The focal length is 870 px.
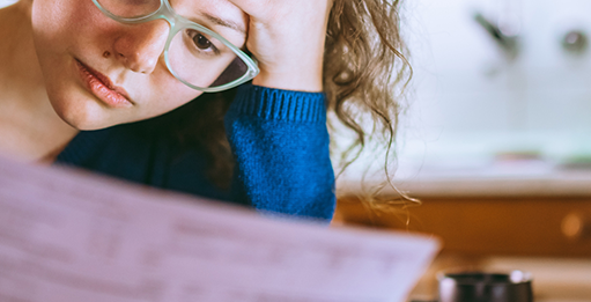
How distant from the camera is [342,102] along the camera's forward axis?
1.10m

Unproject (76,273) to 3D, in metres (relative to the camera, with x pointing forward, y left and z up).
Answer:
(0.36, 0.09, -0.05)

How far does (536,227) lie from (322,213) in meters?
1.16

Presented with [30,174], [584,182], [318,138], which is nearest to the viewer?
[30,174]

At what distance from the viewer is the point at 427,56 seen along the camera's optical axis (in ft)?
8.10

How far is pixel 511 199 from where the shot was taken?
2059 mm

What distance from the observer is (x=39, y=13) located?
2.60 ft

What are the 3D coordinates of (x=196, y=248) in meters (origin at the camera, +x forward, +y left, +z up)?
(0.36, 0.04, -0.04)

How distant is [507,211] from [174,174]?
115 centimetres

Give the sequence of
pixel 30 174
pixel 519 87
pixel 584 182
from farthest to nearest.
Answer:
pixel 519 87 > pixel 584 182 > pixel 30 174

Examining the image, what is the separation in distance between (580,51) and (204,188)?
1.78 meters

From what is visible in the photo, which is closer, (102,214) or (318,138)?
(102,214)

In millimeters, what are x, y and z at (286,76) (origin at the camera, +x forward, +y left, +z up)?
(955, 10, 81)

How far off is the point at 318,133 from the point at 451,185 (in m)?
1.13

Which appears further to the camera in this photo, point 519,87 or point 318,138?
point 519,87

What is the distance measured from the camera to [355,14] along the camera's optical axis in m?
0.98

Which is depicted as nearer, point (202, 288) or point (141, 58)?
point (202, 288)

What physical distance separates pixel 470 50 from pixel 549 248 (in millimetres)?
840

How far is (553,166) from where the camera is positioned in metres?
2.40

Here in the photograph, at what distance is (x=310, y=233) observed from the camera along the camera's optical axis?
1.22 ft

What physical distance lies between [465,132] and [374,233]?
2.37m

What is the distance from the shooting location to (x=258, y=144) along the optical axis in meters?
0.99

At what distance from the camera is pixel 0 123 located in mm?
929
